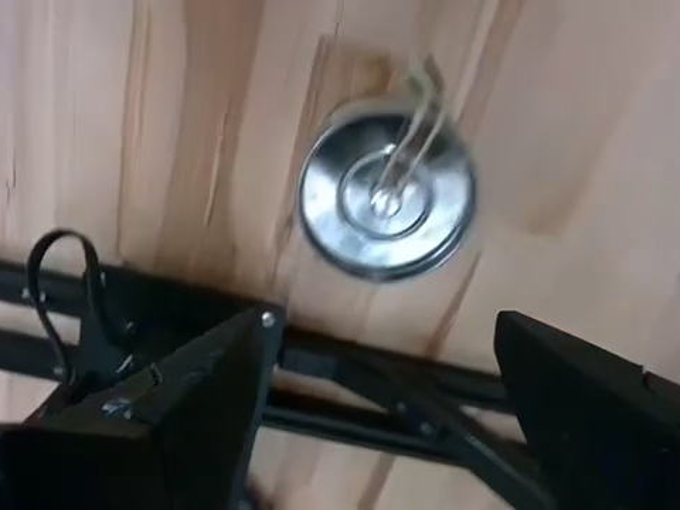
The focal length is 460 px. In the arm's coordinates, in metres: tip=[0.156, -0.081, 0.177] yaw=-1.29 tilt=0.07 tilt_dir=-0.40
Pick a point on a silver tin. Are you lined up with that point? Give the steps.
Silver tin: at (384, 194)
Where the gripper would land: (350, 237)
Offset right in the picture: about 0.015 m
Offset up in the picture: about 0.020 m
Picture right, in the arm's axes = (cos(yaw), sin(yaw)) = (cos(-1.29), sin(-1.29)) = (0.277, -0.961)
Picture up, in the arm's axes = (-sin(yaw), cos(yaw)) = (0.961, 0.277)
Move = offset right * picture right + offset up * picture up = 0.015 * (0.277, -0.961) + 0.020 * (0.961, 0.277) = (0.023, -0.009) m
Target = tip + move = (0.156, -0.081) + (0.023, -0.009) = (0.179, -0.090) m
Length of the move = sqrt(0.023^2 + (-0.009)^2) = 0.025 m
Lined up (within 0.02 m)? 0.025 >= 0.02, so no
